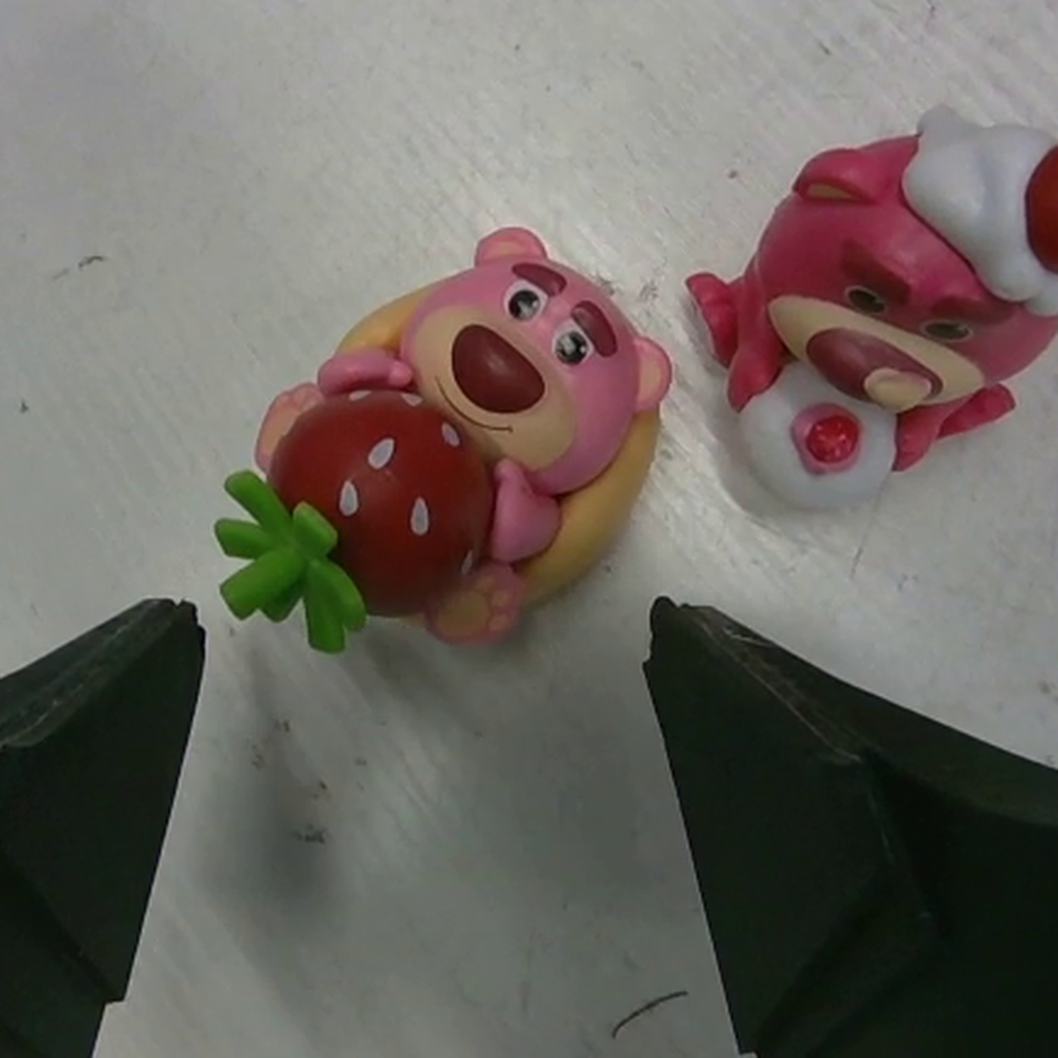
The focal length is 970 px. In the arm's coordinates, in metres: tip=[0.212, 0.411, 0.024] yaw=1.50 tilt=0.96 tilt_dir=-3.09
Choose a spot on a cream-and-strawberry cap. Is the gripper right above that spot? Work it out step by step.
Cream-and-strawberry cap: at (985, 196)
Where the gripper would land: (410, 589)
Gap right in the picture ≈ 0.068 m
Gap up in the picture ≈ 0.043 m
Picture right, in the arm's axes = (cos(yaw), sin(yaw)) = (cos(1.50), sin(1.50)) = (0.071, 0.997)
Picture up, in the arm's axes = (-sin(yaw), cos(yaw)) = (-0.997, 0.071)
Move = gap right × picture right + gap up × picture up = 0.068 × (0.071, 0.997) + 0.043 × (-0.997, 0.071) = (-0.038, 0.071) m
Target = tip + move = (0.212, 0.411) + (-0.038, 0.071) = (0.174, 0.482) m
Distance to move = √((-0.038)² + 0.071²) = 0.081 m
Lined up (within 0.02 m)? 0.081 ≥ 0.02, so no
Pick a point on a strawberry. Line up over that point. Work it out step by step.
Strawberry: at (472, 460)
Where the gripper would land: (410, 589)
Gap right in the picture ≈ 0.013 m
Gap up in the picture ≈ 0.017 m
Picture right, in the arm's axes = (cos(yaw), sin(yaw)) = (cos(1.50), sin(1.50)) = (0.071, 0.997)
Picture up, in the arm's axes = (-sin(yaw), cos(yaw)) = (-0.997, 0.071)
Move = gap right × picture right + gap up × picture up = 0.013 × (0.071, 0.997) + 0.017 × (-0.997, 0.071) = (-0.016, 0.014) m
Target = tip + move = (0.212, 0.411) + (-0.016, 0.014) = (0.196, 0.425) m
Distance to move = √((-0.016)² + 0.014²) = 0.021 m
Lined up to begin with (within 0.02 m)? 0.021 ≥ 0.02, so no
